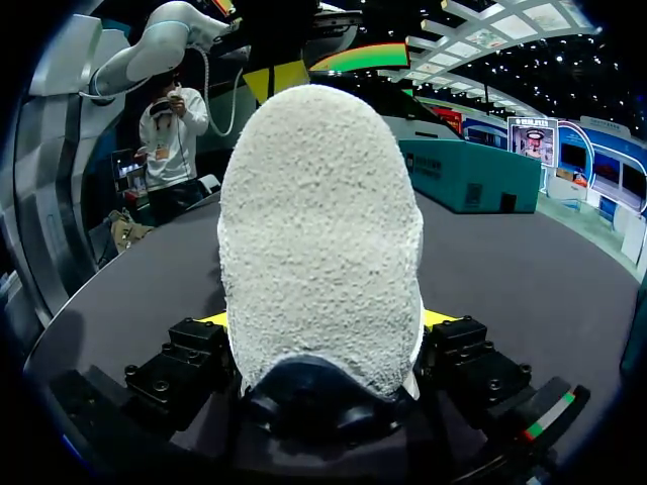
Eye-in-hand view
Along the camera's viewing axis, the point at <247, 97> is 2191 millimeters out.
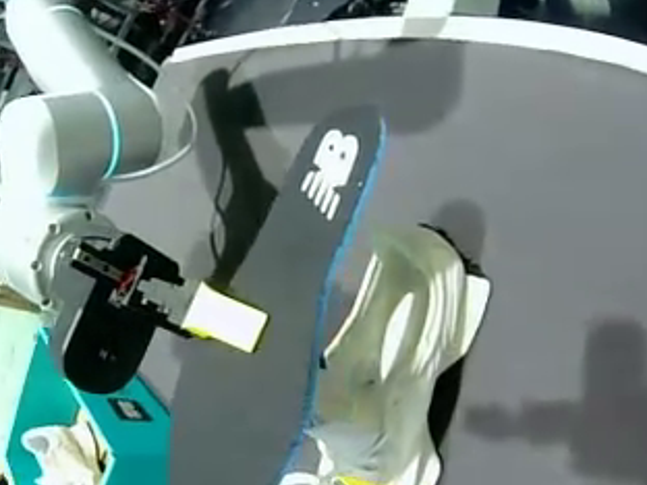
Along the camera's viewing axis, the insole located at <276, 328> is 218 millimeters out.
